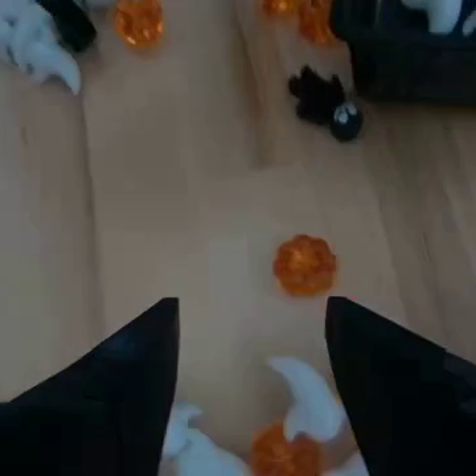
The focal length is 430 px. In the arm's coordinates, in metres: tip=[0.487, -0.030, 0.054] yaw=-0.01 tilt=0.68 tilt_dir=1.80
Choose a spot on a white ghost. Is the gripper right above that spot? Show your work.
White ghost: pixel (307, 396)
Where the gripper would land: (270, 330)
Error right in the image ≈ 0.012 m
Error up in the image ≈ -0.022 m
Image right, in the arm's axes = (cos(yaw), sin(yaw)) = (cos(-0.01), sin(-0.01)) = (1.000, -0.010)
Image up, in the arm's axes = (-sin(yaw), cos(yaw)) = (0.010, 1.000)
Move = error right · image right + error up · image up = 0.012 · (1.000, -0.010) + (-0.022) · (0.010, 1.000) = (0.012, -0.022) m
Goal = tip + move = (0.487, -0.030) + (0.012, -0.022) = (0.499, -0.052) m
Distance to move = √(0.012² + (-0.022)²) = 0.025 m
Lined up (within 0.02 m)? 0.025 ≥ 0.02, so no
